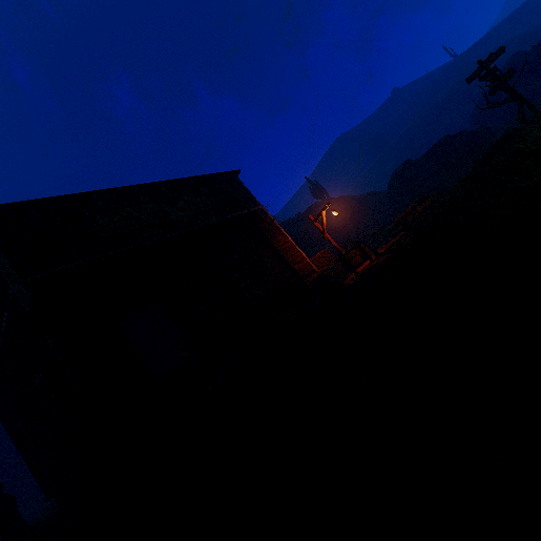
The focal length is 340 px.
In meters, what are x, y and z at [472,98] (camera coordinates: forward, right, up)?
(50.39, 32.15, 27.60)

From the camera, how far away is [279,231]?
1523cm

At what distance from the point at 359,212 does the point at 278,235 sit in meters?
21.3

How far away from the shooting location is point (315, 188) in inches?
1558

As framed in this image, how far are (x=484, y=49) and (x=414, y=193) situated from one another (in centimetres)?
6976

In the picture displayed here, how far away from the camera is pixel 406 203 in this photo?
92.6 feet

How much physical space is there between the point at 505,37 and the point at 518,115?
265 feet

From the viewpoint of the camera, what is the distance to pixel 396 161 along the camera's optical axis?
60032mm

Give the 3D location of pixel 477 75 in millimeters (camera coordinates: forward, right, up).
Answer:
(13156, 8664, 8213)

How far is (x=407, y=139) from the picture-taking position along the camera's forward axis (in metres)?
58.9

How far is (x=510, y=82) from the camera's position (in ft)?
110

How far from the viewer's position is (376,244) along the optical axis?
22216mm

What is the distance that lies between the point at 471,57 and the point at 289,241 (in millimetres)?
83418

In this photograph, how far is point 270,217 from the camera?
15.4 metres

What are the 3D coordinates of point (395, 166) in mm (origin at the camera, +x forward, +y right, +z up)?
(60085, 23268, 19569)

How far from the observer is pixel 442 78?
234 feet
